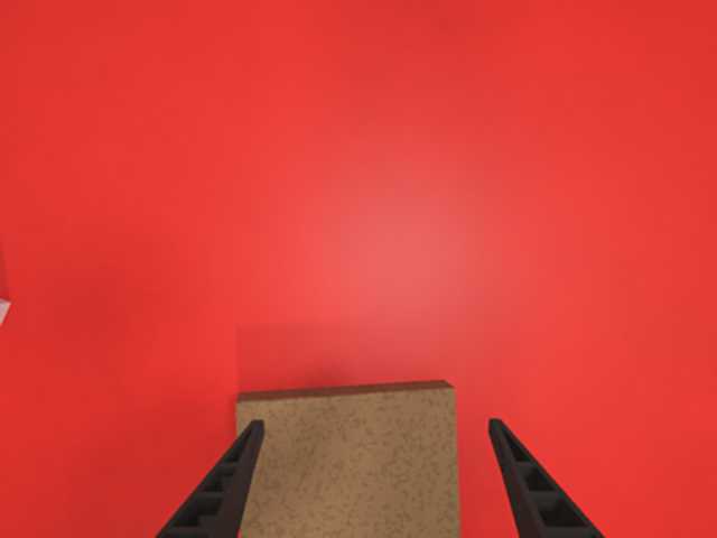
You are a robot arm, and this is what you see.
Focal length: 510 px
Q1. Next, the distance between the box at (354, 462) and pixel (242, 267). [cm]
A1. About 13.1cm.

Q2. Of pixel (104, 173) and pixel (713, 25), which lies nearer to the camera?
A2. Pixel (104, 173).

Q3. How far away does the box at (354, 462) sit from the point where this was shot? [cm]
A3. About 28.7cm.

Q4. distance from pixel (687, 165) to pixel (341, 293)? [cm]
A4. About 24.9cm.

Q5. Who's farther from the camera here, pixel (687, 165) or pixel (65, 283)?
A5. Pixel (687, 165).

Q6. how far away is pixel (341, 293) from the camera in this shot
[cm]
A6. About 31.3cm.

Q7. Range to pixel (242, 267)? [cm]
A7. About 30.6cm.

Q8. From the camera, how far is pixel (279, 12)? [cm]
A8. About 31.1cm.

